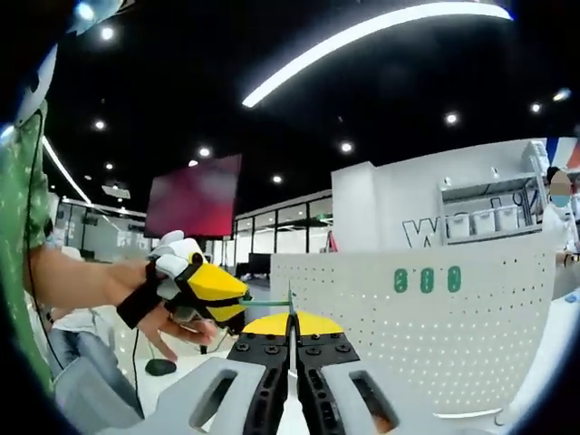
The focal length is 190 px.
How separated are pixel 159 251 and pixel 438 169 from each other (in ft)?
10.016

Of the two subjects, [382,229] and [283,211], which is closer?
[382,229]

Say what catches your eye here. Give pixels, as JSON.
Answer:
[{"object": "hook assembly", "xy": [268, 303]}, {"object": "mounting plate", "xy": [453, 345]}]

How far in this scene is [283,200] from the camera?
5040mm

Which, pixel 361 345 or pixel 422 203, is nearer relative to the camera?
pixel 361 345

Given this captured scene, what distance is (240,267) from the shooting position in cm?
294.5

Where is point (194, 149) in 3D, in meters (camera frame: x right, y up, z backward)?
(-1.859, 1.410, -3.087)

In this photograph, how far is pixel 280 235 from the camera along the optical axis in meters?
4.943

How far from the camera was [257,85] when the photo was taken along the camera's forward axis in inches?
54.02

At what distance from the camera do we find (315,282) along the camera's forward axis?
1.434ft

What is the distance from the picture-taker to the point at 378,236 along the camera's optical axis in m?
2.510

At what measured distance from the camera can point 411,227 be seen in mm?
2320

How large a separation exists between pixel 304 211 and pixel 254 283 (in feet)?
7.804

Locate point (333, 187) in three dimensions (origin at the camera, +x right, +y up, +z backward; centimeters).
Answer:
(67.2, 61.4, -305.9)

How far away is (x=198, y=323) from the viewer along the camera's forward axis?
0.579 ft

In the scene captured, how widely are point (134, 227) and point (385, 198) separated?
7.538m

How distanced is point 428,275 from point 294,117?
9.060 feet

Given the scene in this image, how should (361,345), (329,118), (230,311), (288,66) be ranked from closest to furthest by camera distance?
(230,311) → (361,345) → (288,66) → (329,118)
